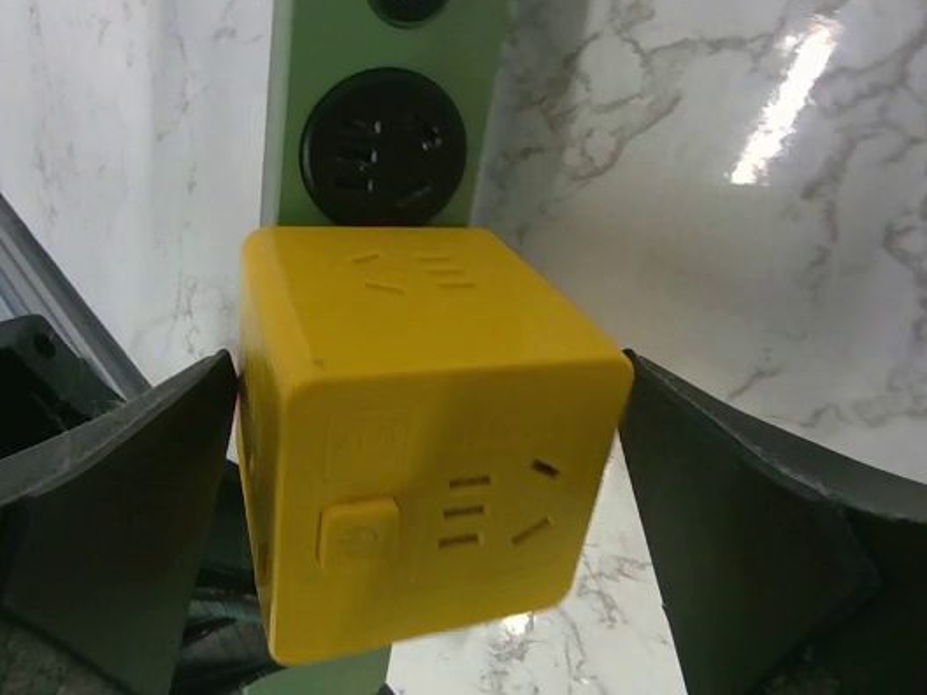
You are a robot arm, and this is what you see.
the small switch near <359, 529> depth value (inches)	4.2
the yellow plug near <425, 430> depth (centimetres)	10.4
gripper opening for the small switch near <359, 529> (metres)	0.012
